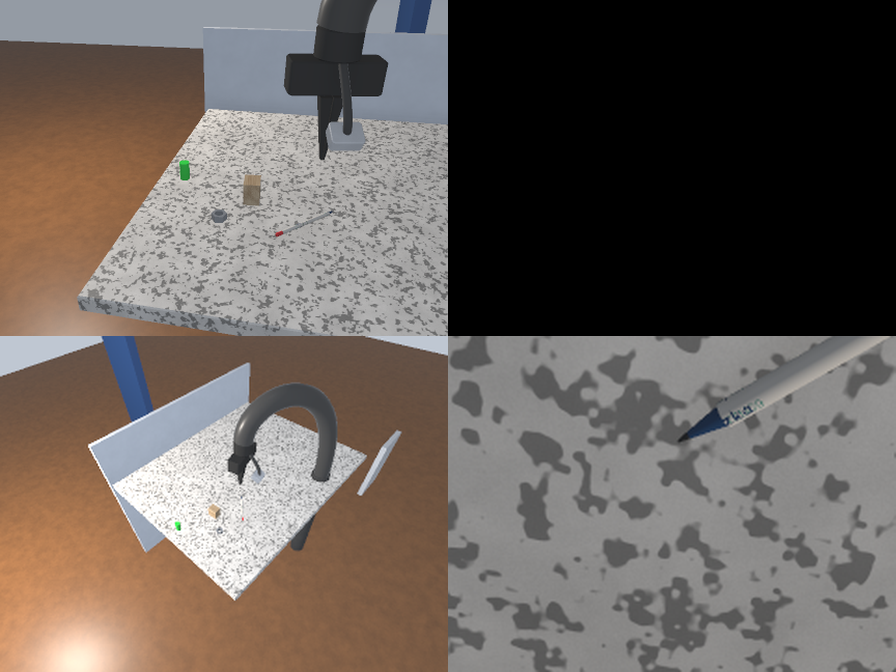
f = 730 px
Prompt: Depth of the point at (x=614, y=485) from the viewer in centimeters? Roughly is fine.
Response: 21 cm

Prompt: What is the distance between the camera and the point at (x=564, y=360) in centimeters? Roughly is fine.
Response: 20 cm

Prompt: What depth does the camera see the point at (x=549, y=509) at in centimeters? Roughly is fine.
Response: 22 cm

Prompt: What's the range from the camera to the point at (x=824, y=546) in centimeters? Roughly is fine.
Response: 22 cm

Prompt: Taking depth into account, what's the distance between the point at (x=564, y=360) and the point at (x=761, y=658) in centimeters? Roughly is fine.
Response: 11 cm

